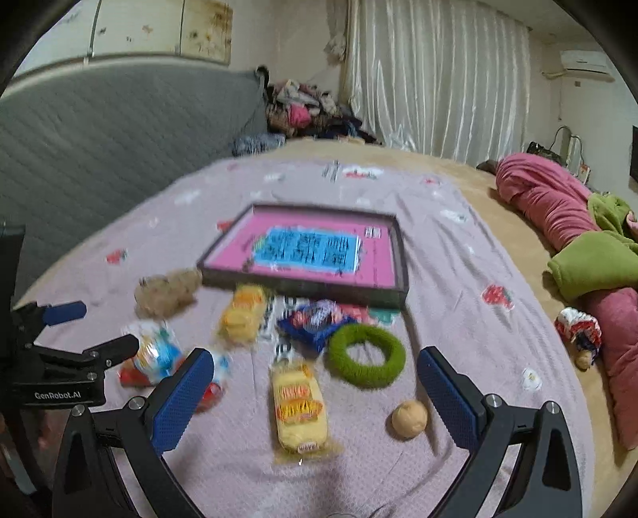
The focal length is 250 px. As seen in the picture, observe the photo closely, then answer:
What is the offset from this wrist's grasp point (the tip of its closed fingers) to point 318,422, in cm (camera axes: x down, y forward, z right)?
(7.2, 3.4, 0.0)

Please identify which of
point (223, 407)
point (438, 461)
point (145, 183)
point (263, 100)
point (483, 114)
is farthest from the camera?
point (483, 114)

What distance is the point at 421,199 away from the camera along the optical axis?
59.1cm

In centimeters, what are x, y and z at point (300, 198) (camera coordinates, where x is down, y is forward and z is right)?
(-18.9, 55.7, -3.9)

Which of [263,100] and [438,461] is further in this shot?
[263,100]

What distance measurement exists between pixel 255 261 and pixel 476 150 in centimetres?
285.3

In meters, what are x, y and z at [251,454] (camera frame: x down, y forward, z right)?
(0.142, 0.156, -0.053)

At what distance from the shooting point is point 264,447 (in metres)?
0.163

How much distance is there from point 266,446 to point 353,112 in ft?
8.650

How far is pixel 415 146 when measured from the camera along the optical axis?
2095 mm

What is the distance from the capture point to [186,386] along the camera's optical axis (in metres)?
0.079

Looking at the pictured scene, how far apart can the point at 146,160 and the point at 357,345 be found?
2.953 feet

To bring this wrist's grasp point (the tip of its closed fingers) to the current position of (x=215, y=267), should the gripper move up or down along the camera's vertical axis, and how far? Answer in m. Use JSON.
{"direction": "up", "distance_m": 0.052}

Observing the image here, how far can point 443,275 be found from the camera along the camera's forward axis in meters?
0.354

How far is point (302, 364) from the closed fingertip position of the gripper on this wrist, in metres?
0.091

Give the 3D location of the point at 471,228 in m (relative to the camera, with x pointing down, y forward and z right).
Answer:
(-0.120, 0.490, 0.369)

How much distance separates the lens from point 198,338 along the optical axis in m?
0.260

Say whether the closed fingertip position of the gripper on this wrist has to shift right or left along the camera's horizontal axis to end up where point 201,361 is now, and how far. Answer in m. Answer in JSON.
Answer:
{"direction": "left", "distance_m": 0.052}

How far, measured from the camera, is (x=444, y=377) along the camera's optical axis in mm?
82

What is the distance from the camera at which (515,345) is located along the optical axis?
0.232m

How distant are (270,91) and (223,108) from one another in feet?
2.975

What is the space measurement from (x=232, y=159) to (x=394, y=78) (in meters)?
1.986

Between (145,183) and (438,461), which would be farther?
(145,183)

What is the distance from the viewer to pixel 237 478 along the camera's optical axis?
0.446 ft

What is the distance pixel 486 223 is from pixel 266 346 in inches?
24.49

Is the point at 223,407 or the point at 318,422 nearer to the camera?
the point at 318,422

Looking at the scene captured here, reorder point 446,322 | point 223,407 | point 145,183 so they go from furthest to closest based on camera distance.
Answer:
point 145,183 → point 446,322 → point 223,407
